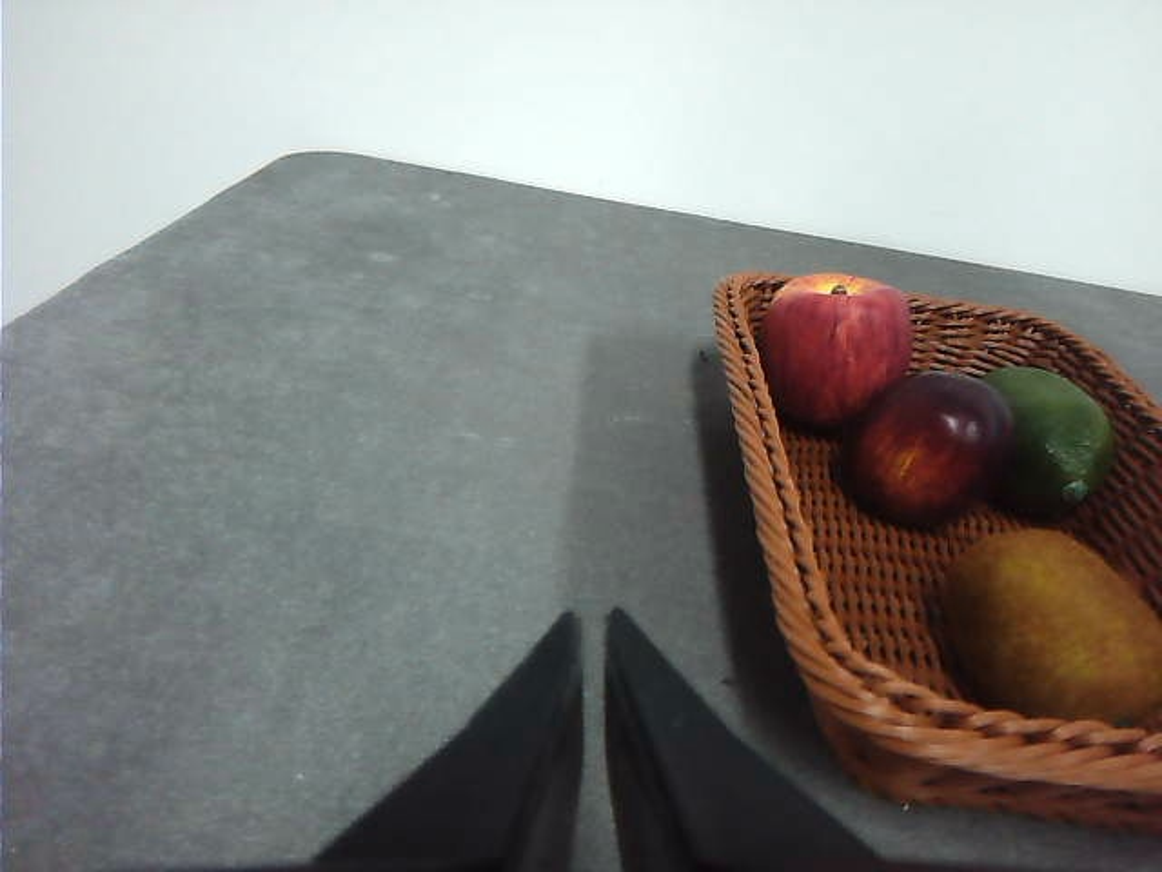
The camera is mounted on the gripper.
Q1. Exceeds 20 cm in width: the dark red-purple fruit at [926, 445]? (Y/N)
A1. N

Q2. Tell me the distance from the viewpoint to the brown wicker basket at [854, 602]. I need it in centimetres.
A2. 30.7

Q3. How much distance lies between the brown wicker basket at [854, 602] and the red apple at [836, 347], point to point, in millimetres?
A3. 118

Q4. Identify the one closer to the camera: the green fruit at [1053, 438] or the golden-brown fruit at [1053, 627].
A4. golden-brown fruit

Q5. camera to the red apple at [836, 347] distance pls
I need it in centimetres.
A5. 36.7

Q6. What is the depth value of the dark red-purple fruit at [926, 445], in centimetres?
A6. 32.2

